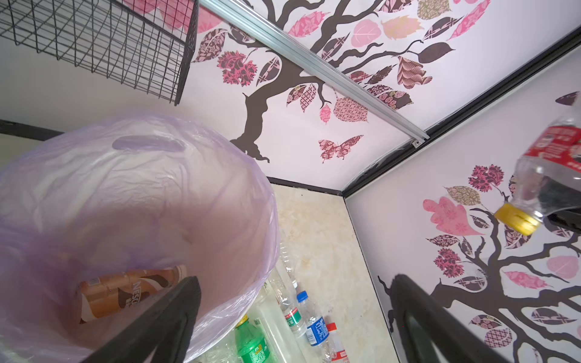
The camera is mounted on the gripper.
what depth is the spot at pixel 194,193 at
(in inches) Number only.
15.5
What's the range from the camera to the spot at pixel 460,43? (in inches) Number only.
19.9
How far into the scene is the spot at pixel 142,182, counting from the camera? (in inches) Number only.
14.0
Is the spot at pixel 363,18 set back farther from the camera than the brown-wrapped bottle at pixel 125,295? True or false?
True.
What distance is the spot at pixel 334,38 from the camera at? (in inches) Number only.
17.4
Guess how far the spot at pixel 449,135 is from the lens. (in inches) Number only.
29.5
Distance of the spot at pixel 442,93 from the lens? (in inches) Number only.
25.1
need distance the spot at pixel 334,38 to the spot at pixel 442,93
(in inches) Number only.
16.9
